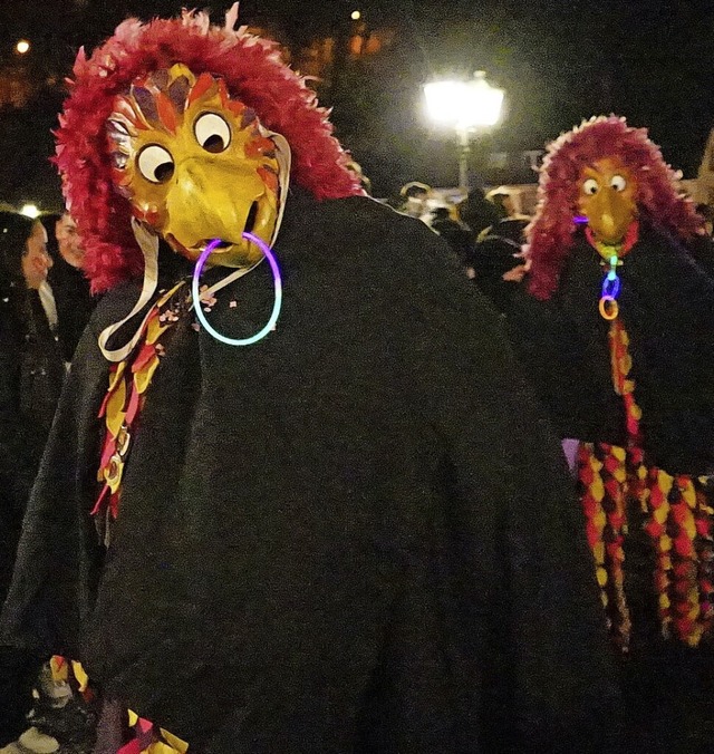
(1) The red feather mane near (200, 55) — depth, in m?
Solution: The depth is 2.190 m.
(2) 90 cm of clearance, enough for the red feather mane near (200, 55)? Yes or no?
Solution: Yes.
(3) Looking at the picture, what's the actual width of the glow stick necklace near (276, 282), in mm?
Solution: roughly 181 mm
